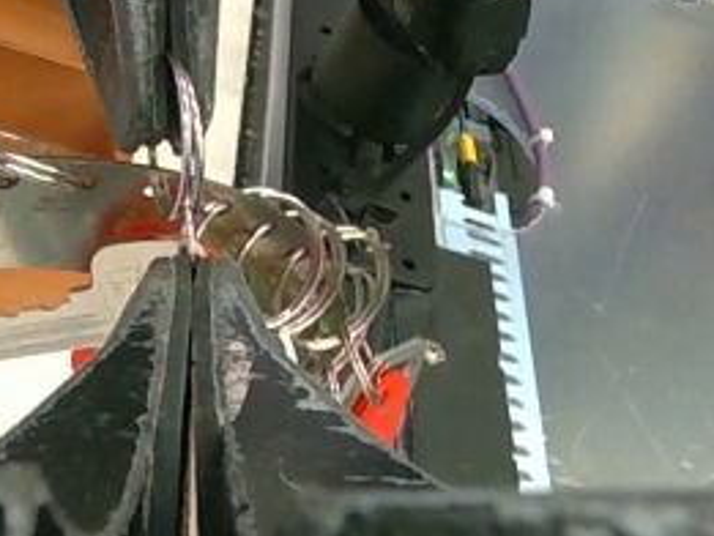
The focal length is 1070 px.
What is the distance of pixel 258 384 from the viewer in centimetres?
10.0

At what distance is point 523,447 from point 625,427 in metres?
0.057

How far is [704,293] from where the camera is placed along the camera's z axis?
0.560 m

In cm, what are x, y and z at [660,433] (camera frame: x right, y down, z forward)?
(12.6, 6.8, 48.4)

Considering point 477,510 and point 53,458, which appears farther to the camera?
point 53,458

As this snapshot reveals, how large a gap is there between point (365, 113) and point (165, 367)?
0.383 meters

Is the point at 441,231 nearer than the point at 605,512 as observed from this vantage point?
No

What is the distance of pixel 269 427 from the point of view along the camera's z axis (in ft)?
0.295

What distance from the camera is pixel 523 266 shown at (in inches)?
20.08

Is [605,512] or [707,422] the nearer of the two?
[605,512]

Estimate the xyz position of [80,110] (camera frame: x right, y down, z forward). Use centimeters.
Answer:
(-10.8, -6.1, 40.6)

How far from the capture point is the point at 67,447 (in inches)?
3.30

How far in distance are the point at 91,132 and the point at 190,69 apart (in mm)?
287

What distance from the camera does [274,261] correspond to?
0.165 m

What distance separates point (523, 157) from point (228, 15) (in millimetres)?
167

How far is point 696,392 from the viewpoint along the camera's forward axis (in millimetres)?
511

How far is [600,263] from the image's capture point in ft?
1.761
